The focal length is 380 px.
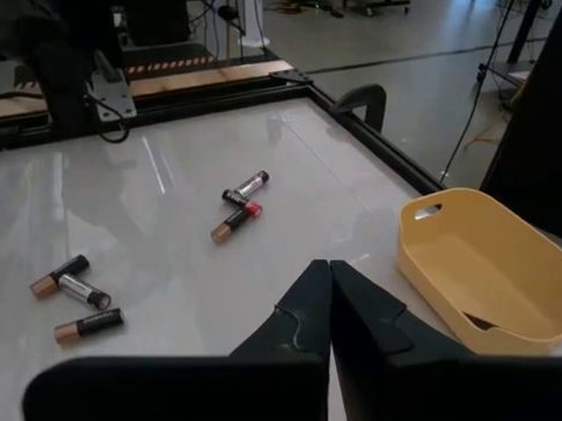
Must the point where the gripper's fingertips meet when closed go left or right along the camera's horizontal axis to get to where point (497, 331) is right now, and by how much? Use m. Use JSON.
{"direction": "right", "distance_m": 0.139}

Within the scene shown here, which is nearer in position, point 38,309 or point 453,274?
point 38,309

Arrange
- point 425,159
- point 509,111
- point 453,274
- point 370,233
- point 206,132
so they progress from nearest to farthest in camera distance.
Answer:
point 453,274, point 370,233, point 206,132, point 425,159, point 509,111

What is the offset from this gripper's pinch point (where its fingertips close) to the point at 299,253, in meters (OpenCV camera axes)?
(0.005, 0.024, 0.270)

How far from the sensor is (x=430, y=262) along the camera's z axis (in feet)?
1.205

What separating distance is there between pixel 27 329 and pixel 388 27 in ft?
13.841

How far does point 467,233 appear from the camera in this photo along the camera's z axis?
0.384 m

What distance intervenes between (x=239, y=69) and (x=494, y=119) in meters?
2.148

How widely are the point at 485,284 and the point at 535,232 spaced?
0.211ft

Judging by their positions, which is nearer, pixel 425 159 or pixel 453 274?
pixel 453 274

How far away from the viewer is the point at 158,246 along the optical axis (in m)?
0.383

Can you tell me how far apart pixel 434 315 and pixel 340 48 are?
131.72 inches

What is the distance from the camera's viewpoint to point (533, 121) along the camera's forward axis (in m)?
1.356

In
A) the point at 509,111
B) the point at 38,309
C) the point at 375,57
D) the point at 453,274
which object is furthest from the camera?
the point at 375,57

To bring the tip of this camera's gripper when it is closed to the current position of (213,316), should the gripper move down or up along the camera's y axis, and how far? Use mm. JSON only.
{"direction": "down", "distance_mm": 71}

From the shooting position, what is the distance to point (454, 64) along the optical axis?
305.1 cm

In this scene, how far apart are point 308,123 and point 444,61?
303.7 centimetres

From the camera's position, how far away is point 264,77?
67.6 centimetres

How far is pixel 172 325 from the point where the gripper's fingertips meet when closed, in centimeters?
24.3

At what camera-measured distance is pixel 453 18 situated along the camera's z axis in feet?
13.566

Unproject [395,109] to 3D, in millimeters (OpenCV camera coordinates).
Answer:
(731, -646, 2413)

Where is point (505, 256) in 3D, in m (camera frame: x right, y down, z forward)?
(0.212, 0.044, 0.353)

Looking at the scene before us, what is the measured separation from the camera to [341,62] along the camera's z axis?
9.922 feet

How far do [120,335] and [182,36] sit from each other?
3.335 metres

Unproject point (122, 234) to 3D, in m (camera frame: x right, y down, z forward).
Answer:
(-0.163, 0.025, 0.395)

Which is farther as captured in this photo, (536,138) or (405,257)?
(536,138)

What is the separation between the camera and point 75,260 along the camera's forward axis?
1.150 ft
